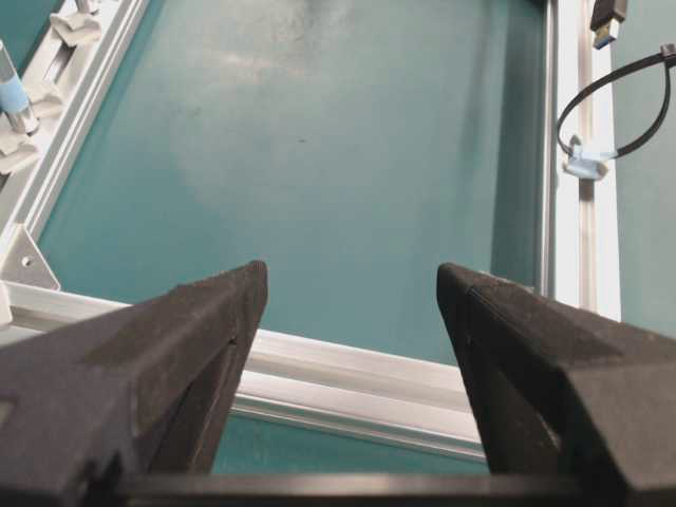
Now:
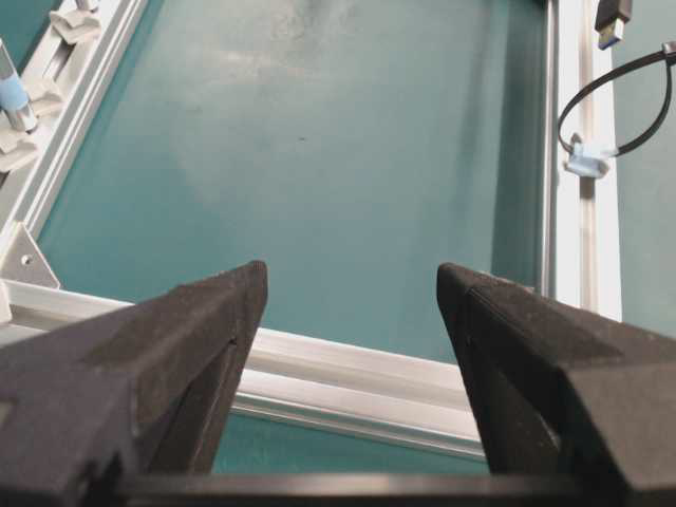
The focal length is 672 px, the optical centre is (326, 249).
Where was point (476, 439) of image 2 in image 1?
[476, 440]
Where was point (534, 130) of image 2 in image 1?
[534, 131]
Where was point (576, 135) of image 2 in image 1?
[575, 137]
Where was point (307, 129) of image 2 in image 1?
[307, 130]
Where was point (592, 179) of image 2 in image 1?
[591, 180]
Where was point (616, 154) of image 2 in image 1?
[615, 156]
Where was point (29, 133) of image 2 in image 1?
[29, 135]
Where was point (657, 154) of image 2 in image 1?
[656, 155]
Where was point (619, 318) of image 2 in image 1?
[618, 318]
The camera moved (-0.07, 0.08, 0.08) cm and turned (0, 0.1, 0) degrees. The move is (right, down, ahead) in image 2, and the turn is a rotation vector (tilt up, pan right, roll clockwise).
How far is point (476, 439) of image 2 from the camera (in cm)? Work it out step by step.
Match in image 1: (476, 440)
Lens distortion: small
Without the rotation = (476, 440) rotated by (0, -0.1, 0) degrees = (475, 440)
Disparity in x = 475 - 476 = -1 px, too small to triangulate
Estimated depth ≈ 26.4 cm
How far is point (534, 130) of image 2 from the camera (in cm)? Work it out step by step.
Match in image 1: (534, 131)
Lens distortion: small
Without the rotation = (534, 131) rotated by (0, -0.1, 0) degrees = (533, 131)
Disparity in x = 533 - 534 = -1 px, too small to triangulate
Estimated depth ≈ 37.8 cm
